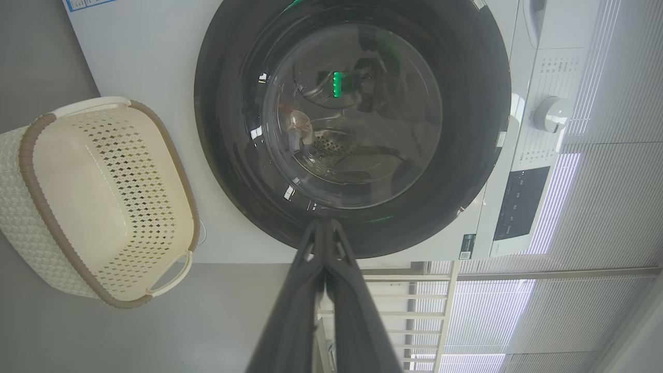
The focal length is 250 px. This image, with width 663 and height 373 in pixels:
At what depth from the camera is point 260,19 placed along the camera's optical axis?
34.8cm

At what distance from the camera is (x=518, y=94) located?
15.45 inches

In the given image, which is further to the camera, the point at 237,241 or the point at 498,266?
the point at 498,266

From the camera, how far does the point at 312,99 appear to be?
1.383ft

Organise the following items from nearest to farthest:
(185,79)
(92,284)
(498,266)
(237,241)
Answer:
1. (92,284)
2. (185,79)
3. (237,241)
4. (498,266)

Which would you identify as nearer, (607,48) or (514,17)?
(514,17)

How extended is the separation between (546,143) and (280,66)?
470mm

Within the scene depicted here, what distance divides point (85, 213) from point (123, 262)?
0.11 metres

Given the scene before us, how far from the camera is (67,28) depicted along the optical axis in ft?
1.33

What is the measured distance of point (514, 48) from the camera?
1.200ft

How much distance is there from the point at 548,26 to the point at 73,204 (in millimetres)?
816

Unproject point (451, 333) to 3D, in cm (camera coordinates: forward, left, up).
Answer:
(86.7, -41.0, -46.5)

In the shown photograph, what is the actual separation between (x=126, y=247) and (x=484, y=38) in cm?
71.9

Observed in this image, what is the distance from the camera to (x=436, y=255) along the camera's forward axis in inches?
21.26

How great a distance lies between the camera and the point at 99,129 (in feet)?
1.43

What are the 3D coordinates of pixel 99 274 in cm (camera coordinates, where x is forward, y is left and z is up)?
(43.3, 41.6, -13.3)

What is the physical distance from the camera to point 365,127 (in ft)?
1.42

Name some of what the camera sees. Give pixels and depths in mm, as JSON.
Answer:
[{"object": "white round dial", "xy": [551, 115], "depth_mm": 394}]
